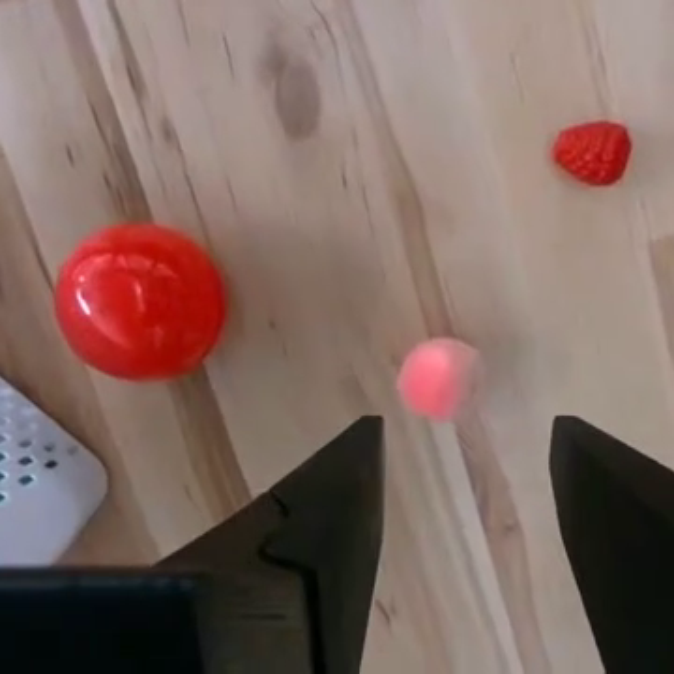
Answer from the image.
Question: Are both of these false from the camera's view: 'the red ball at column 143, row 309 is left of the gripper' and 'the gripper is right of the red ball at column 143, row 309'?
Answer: no

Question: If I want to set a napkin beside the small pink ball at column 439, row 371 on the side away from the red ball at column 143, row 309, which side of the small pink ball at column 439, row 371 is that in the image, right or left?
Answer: right

